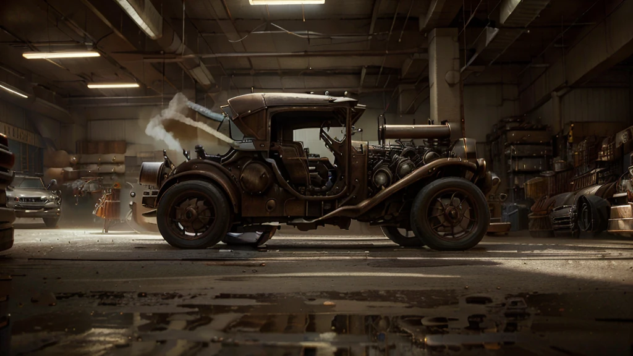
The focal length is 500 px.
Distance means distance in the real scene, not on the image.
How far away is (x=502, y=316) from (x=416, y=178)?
3.91 meters

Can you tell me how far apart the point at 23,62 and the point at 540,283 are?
17943 millimetres

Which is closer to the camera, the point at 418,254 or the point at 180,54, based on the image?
the point at 418,254

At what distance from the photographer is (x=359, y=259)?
180 inches

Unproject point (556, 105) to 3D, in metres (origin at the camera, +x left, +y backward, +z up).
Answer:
(-7.81, -16.41, 2.35)

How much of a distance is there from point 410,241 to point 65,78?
16.3 m

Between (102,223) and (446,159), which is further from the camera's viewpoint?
(102,223)

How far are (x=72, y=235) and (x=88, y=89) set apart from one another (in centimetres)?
1200

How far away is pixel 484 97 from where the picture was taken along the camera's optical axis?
64.2 ft

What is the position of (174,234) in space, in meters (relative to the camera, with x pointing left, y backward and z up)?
(1.71, -6.07, -0.68)

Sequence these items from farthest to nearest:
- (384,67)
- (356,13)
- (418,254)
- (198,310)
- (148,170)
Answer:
1. (384,67)
2. (356,13)
3. (148,170)
4. (418,254)
5. (198,310)

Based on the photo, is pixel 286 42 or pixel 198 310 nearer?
pixel 198 310

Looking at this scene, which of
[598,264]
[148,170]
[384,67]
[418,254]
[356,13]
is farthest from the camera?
[384,67]

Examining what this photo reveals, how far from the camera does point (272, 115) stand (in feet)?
20.4

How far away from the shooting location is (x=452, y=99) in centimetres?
1303

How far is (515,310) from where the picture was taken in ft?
7.27

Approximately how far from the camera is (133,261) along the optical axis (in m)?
4.49

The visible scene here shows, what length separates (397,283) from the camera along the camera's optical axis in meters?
3.07

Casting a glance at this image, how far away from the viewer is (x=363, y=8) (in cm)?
1324

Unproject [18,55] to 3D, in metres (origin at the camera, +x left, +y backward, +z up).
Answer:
(9.35, -15.77, 3.83)

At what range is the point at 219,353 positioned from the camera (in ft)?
5.08

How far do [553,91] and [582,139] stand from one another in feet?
7.06

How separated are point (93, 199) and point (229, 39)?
9807 mm
